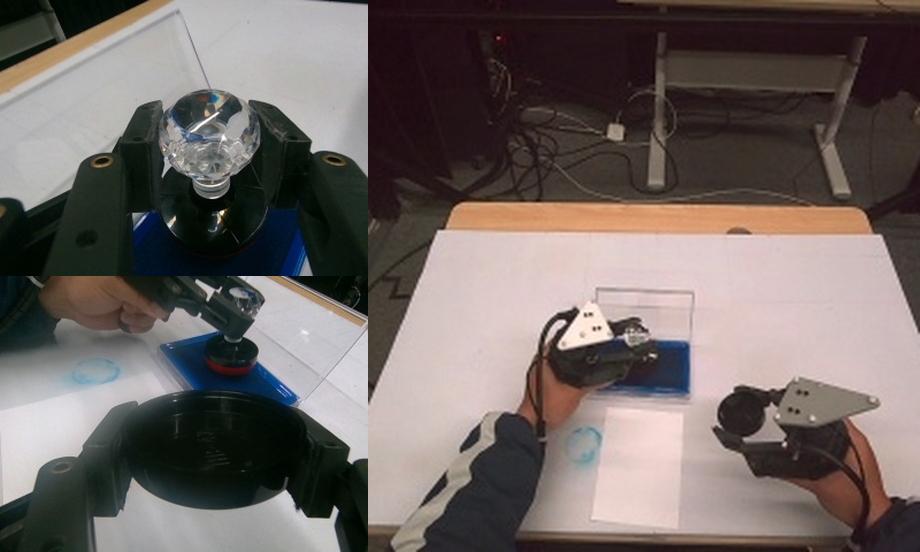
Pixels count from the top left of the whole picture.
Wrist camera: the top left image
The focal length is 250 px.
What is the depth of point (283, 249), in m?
0.121
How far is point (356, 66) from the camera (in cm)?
26.0
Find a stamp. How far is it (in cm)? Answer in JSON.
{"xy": [209, 173], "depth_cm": 8.4}
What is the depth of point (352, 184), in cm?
6.3
